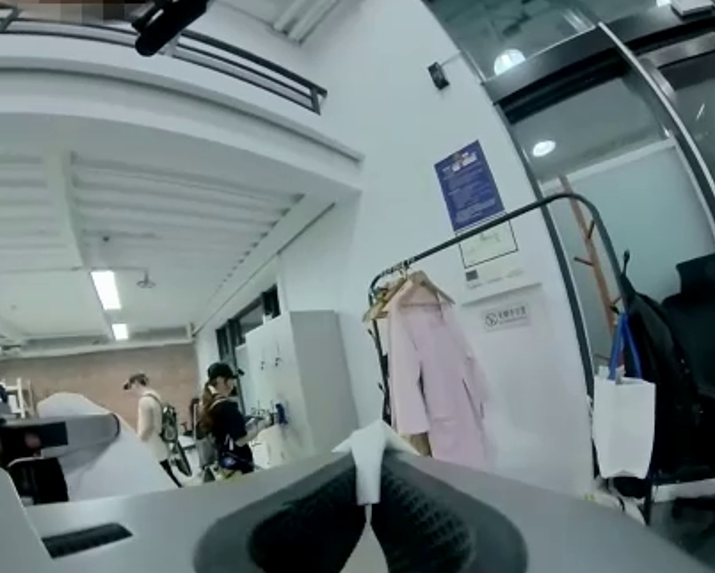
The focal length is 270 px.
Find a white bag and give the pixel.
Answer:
[623,426]

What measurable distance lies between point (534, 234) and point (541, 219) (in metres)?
0.080

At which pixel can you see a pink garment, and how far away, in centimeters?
[433,365], 97.7 centimeters

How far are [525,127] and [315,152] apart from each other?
1430 mm

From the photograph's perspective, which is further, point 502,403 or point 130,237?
point 130,237

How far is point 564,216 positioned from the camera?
131.5 centimetres

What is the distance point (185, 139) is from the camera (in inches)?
47.43

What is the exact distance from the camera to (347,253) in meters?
2.105

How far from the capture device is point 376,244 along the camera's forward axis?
188.3 cm

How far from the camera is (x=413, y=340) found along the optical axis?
96.6 cm

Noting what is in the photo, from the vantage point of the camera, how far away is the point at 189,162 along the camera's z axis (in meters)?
1.362

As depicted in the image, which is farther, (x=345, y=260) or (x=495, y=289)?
(x=345, y=260)

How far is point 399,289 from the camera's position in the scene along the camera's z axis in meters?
1.097

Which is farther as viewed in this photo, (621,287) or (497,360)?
(497,360)

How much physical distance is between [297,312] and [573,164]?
2047 millimetres

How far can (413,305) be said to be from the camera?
3.422ft

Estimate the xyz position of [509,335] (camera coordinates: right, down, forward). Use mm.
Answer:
(766, 234, 1223)

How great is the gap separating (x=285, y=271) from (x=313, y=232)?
60.8 centimetres

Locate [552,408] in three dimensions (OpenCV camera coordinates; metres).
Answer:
(0.939, 0.568, 1.032)
